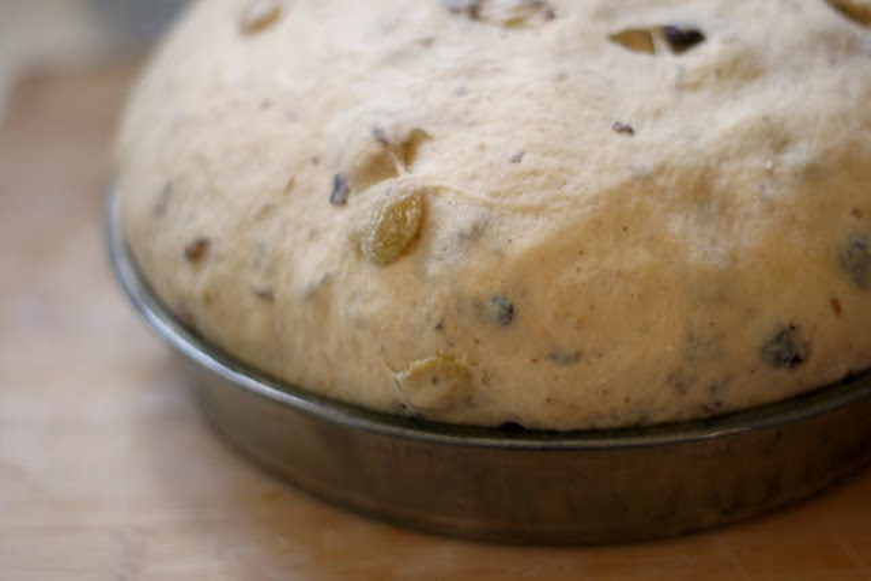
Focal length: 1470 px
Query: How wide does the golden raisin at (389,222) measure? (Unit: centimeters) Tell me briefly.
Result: In reality, the golden raisin at (389,222) is 0.9 cm wide.
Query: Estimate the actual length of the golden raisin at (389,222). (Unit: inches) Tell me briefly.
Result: A ruler laid along the golden raisin at (389,222) would read about 0.6 in.
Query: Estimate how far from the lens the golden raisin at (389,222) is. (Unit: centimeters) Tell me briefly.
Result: The camera sees the golden raisin at (389,222) at a depth of 24.6 cm.
